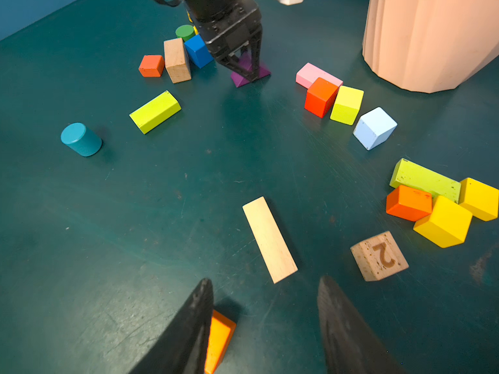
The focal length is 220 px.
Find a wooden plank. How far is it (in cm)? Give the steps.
Pixel: (269, 239)
Edge pixels: (257, 245), (280, 234)
Apparent size = √((280 − 257)² + (245 − 234)²) = 25 px
True size ≈ 2.5 cm
Distance from the camera = focal length × true size ÷ apparent size = 220 × 2.5 ÷ 25 = 22.0 cm
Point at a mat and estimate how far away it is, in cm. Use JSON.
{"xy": [186, 187], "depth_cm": 26.1}
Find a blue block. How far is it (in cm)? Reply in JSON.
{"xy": [197, 51], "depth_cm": 33.5}
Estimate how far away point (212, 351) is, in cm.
16.5
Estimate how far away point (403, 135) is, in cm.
28.3
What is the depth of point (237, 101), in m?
0.322
